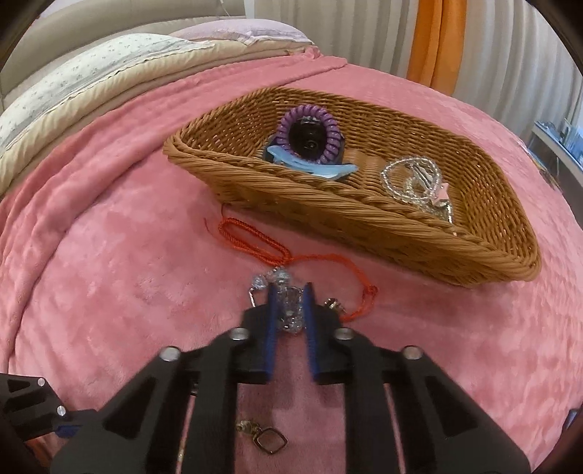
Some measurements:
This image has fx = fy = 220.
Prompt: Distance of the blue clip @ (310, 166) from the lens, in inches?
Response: 5.7 inches or so.

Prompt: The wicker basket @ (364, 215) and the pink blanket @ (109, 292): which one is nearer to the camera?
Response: The nearer one is the wicker basket.

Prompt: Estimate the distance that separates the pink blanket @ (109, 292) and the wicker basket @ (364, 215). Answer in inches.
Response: About 6.8 inches apart.

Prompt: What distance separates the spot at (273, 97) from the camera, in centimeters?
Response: Estimated at 23.4 centimeters.

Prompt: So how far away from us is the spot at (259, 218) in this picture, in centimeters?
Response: Depth: 16.9 centimeters.

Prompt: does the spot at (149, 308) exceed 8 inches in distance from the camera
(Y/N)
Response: N

